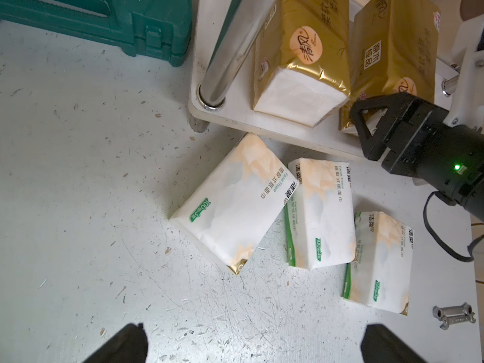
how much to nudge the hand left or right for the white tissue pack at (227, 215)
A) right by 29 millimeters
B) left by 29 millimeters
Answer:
B) left by 29 millimeters
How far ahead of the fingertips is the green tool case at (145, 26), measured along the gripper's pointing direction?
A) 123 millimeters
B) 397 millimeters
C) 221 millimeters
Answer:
C) 221 millimeters
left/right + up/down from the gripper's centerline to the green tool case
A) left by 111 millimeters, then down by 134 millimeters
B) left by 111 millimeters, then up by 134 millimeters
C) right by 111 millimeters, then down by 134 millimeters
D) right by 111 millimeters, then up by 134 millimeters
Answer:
B) left by 111 millimeters, then up by 134 millimeters
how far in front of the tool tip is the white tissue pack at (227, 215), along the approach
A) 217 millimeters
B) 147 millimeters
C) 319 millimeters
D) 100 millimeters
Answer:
B) 147 millimeters
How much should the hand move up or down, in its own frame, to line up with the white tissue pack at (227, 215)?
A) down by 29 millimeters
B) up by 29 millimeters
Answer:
A) down by 29 millimeters
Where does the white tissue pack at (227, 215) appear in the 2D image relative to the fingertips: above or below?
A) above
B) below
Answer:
A) above
